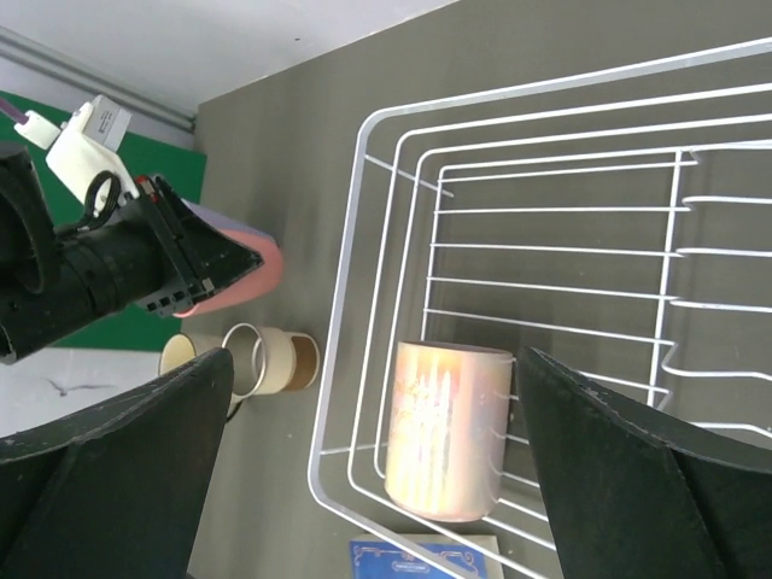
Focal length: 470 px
If the robot shifts sideways to the camera's left, does it go toward or away from the dish rack at x=642, y=189?
1) toward 2) away from

2

Which edge of the pale peach pearly mug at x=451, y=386, right or left as the camera sees it, should a person grab to hold it at the end nearest the gripper?
1) left 2) right

1

